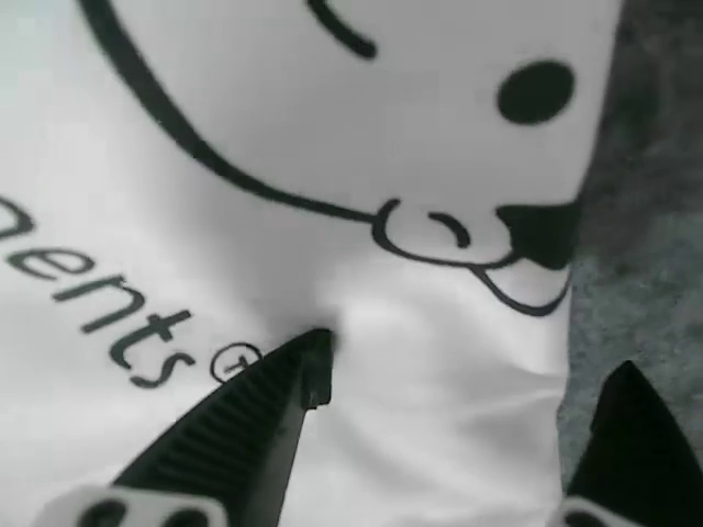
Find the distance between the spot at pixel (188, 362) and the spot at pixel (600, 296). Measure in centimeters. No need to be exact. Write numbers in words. Eleven centimetres.
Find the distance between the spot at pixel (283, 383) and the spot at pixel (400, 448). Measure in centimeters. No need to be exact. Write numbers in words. Six centimetres.
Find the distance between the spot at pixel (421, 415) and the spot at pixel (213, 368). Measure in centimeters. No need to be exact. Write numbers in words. Six centimetres.
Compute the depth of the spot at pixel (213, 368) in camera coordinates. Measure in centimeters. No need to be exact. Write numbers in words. Fourteen centimetres.
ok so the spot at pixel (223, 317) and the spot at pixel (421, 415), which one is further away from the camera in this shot The spot at pixel (421, 415).
